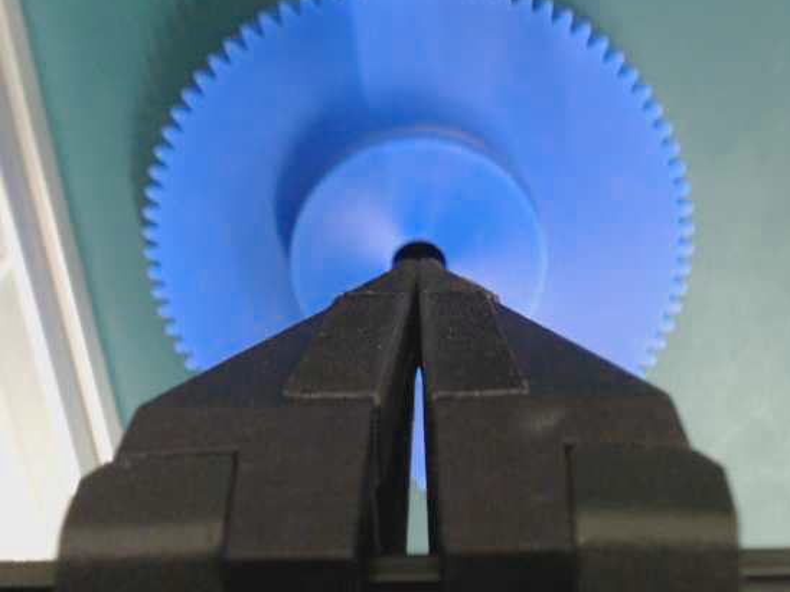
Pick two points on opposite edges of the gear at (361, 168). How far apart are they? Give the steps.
Real span ≈ 12.5 cm
Opposite edges: (153, 167), (684, 172)
Apparent span = sqrt((684 - 153)^2 + (172 - 167)^2) = 531 px
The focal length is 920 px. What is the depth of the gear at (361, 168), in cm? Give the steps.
Distance = focal length * real span / apparent span = 920 * 12.5 / 531 = 21.7 cm
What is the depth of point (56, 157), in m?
0.23
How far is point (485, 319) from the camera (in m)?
0.13
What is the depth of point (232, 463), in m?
0.09
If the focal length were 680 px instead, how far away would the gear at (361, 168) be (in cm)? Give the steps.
Distance = focal length * real span / apparent span = 680 * 12.5 / 531 = 16.0 cm
